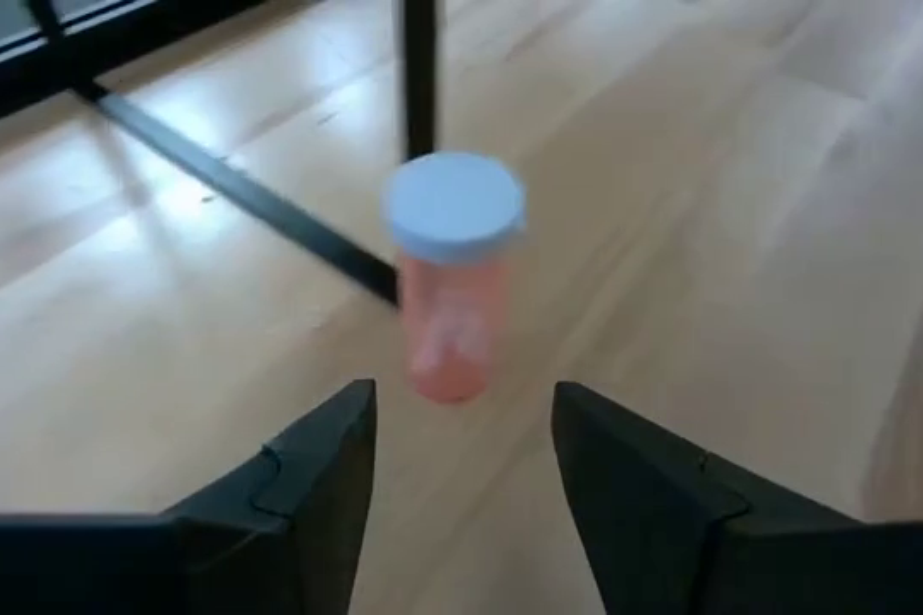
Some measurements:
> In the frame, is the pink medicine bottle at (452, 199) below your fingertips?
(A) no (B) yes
A
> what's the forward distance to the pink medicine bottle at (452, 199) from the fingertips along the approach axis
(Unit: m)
0.008 metres
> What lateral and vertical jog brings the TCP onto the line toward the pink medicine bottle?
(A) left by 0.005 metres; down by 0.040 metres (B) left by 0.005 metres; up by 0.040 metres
B
